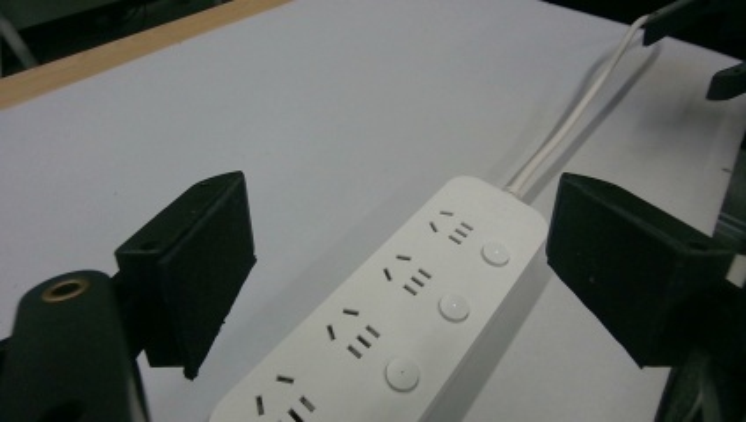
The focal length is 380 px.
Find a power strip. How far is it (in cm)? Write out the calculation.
Location: (423, 308)
Edge pixels: (343, 284), (442, 387)
Size in the image = sqrt((442 - 343)^2 + (387 - 284)^2) = 143 px
True size: about 6.7 cm
Distance from the camera = focal length * true size / size in the image = 380 * 6.7 / 143 = 17.8 cm
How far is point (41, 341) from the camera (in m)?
0.055
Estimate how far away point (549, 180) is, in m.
0.295
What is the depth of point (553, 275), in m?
0.238
